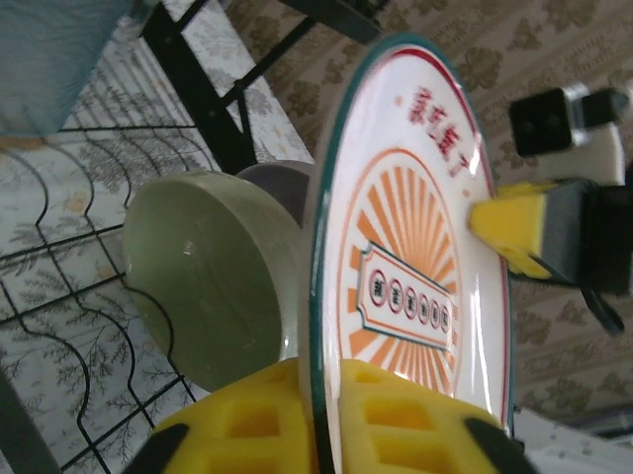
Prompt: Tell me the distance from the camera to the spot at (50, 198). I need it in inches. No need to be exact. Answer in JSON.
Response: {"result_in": 12}

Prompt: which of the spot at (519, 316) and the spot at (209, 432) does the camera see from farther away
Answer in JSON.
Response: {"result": "spot at (519, 316)"}

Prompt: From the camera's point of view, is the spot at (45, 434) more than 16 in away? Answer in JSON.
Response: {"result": false}

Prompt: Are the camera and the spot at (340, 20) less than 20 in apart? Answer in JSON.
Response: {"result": true}

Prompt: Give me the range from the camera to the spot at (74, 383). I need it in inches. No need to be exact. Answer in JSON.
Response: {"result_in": 10}

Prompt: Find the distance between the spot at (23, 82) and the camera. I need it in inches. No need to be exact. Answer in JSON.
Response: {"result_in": 10}

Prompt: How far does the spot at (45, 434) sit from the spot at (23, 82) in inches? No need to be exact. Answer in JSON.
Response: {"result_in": 9}

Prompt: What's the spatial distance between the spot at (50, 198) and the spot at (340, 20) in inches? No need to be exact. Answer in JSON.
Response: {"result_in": 10}

